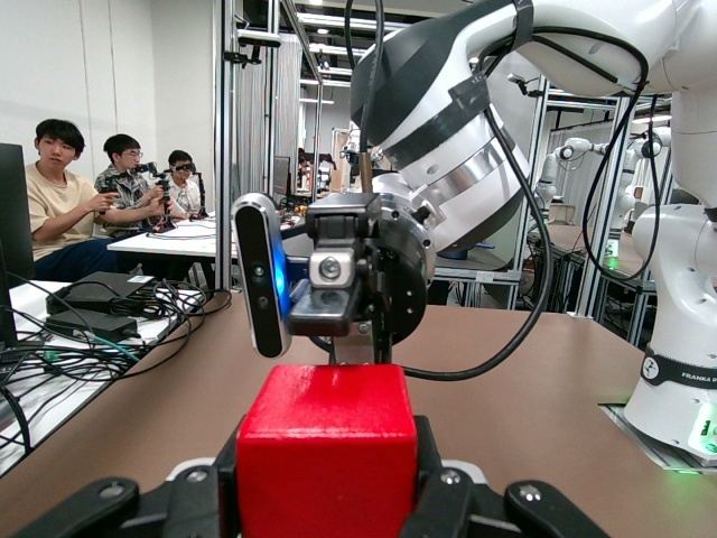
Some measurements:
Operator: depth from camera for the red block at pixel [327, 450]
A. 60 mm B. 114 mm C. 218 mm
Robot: B
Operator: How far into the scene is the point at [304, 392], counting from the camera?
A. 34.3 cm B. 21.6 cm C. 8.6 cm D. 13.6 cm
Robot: D
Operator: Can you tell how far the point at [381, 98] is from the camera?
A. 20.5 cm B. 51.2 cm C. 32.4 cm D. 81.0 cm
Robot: C
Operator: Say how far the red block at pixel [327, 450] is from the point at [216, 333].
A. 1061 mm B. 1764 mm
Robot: A
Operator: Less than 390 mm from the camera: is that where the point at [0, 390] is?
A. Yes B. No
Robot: B
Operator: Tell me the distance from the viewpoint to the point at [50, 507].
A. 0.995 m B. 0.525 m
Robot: B
